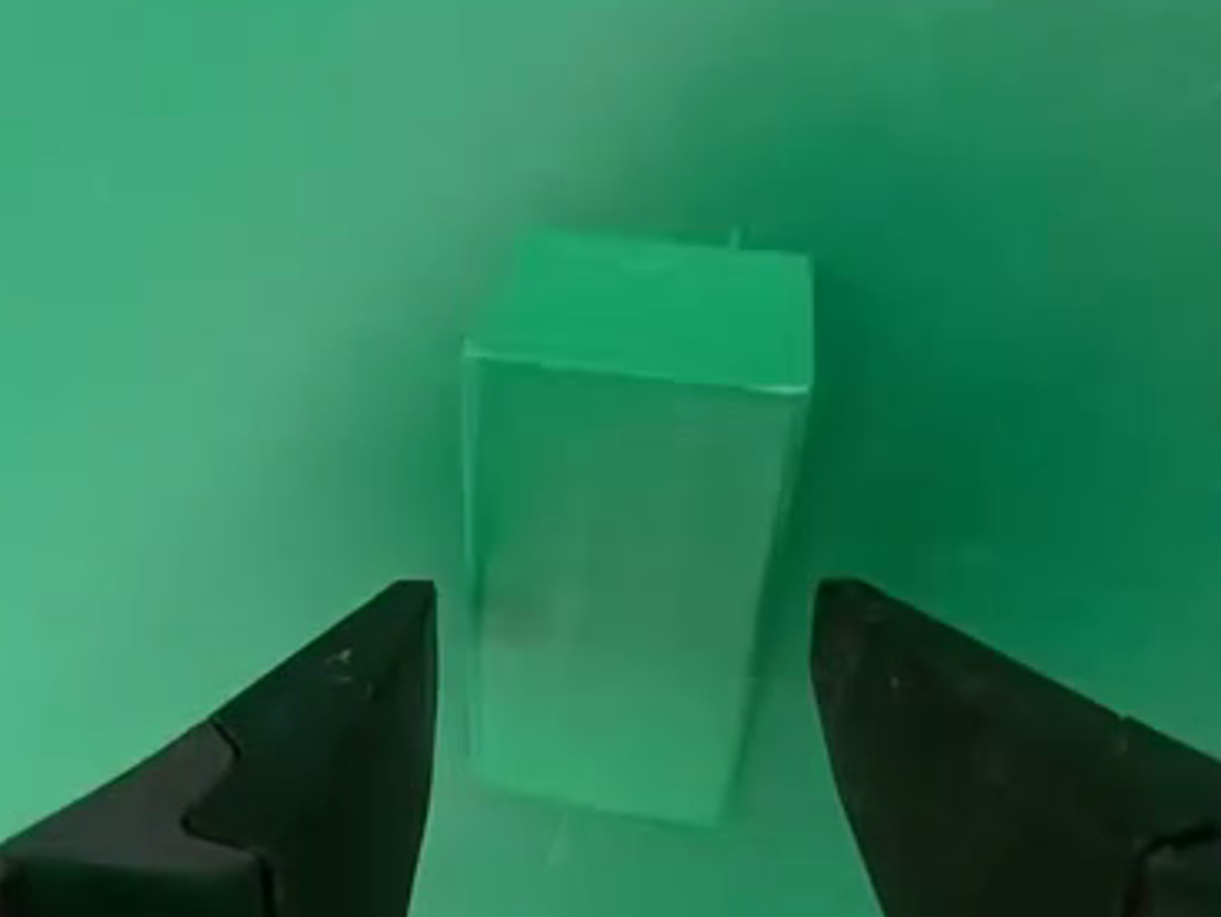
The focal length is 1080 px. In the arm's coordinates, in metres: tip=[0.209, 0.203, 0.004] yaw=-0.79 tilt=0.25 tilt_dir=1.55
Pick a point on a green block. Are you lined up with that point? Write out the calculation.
Green block: pixel (632, 518)
Where the gripper would land: (622, 649)
Offset right in the picture ≈ 0.002 m
Offset up in the picture ≈ 0.015 m
Picture right, in the arm's axes = (cos(yaw), sin(yaw)) = (cos(-0.79), sin(-0.79)) = (0.704, -0.710)
Picture up, in the arm's axes = (-sin(yaw), cos(yaw)) = (0.710, 0.704)
Move = offset right * picture right + offset up * picture up = 0.002 * (0.704, -0.710) + 0.015 * (0.710, 0.704) = (0.012, 0.009) m
New position = tip + move = (0.209, 0.203) + (0.012, 0.009) = (0.221, 0.212) m
Distance to move = sqrt(0.012^2 + 0.009^2) = 0.015 m
Lined up (within 0.02 m)? 0.015 < 0.02, so yes
